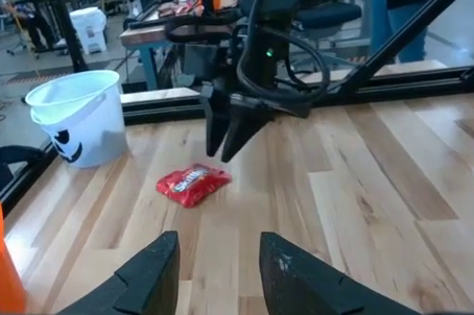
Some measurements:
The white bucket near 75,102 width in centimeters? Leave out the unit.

12.1

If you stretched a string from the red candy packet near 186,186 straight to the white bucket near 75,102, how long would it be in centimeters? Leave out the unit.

19.7

